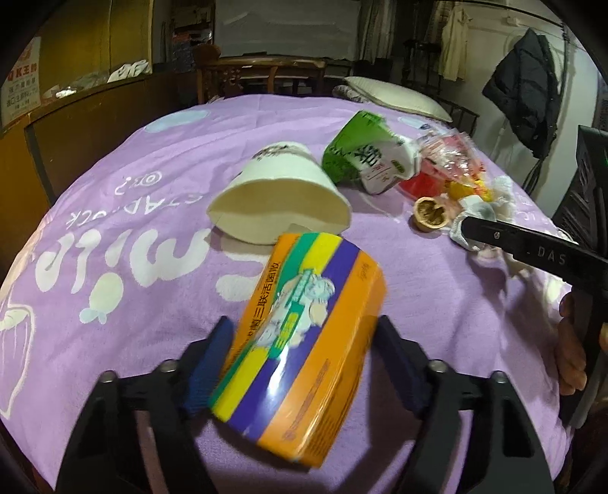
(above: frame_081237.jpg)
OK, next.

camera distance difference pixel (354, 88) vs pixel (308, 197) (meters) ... 0.96
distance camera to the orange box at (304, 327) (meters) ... 0.09
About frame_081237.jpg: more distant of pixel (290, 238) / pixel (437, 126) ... pixel (437, 126)
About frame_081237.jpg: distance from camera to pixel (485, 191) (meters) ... 0.19
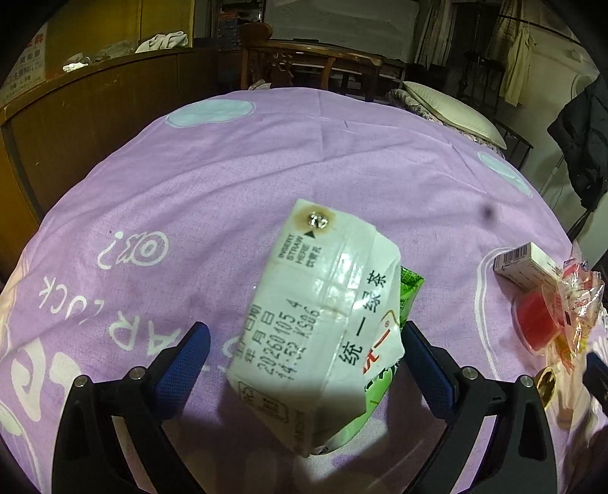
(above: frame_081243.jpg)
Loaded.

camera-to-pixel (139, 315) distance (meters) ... 0.10
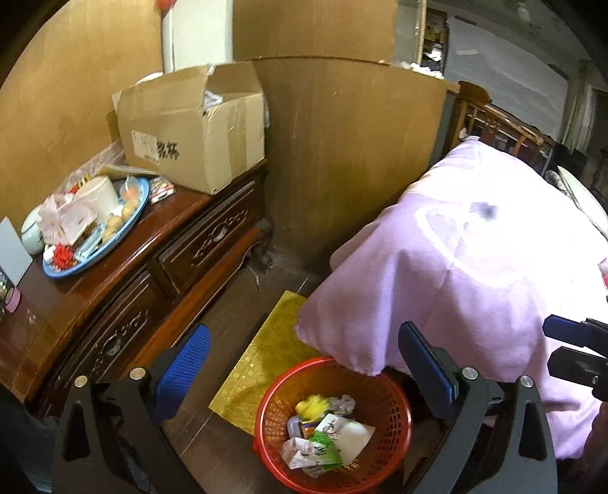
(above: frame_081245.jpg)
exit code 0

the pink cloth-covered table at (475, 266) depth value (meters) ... 0.20
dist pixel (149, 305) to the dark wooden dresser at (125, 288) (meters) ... 0.07
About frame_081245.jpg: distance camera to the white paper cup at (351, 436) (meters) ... 0.28
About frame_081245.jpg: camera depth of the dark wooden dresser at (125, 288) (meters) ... 0.32
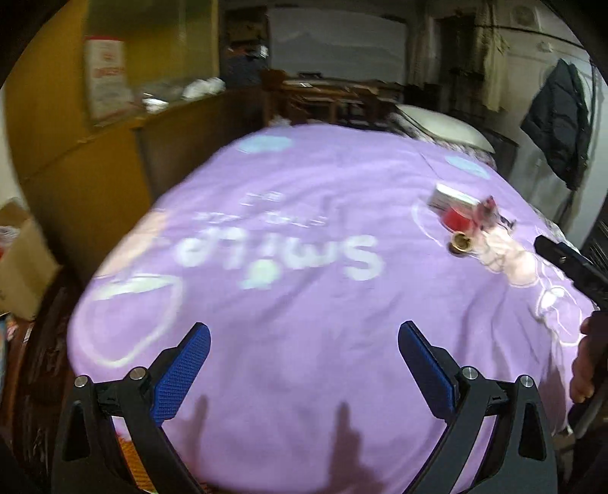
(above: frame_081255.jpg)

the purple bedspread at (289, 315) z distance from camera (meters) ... 0.21
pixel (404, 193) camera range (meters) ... 0.37
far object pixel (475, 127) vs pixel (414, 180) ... pixel (475, 127)
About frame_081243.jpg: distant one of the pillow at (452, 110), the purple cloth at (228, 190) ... pillow
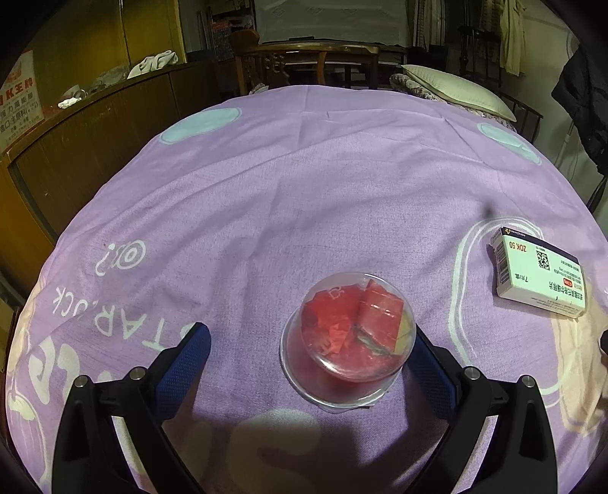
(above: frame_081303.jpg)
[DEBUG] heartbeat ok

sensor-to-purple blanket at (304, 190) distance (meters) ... 0.17
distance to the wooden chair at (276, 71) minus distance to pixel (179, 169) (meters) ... 0.52
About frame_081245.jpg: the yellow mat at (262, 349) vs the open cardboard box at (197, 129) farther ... yellow mat
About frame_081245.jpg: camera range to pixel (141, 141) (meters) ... 0.41
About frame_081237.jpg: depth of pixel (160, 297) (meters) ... 0.12
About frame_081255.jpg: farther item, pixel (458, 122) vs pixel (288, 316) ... pixel (458, 122)
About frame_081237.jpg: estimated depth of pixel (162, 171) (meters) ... 0.21
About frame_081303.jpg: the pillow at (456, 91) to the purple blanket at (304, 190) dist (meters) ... 1.22
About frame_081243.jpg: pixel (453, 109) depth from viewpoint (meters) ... 0.86
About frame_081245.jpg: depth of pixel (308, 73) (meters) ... 0.40
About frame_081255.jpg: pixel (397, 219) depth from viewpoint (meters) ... 0.31
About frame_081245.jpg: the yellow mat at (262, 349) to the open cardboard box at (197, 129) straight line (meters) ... 0.47
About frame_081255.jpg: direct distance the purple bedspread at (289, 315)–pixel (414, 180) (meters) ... 0.37
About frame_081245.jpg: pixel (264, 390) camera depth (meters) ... 0.43
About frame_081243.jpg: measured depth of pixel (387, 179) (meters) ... 0.20
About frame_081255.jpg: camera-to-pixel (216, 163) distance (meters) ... 0.48
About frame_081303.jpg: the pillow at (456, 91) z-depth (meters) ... 0.75
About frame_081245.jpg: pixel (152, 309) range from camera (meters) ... 0.39
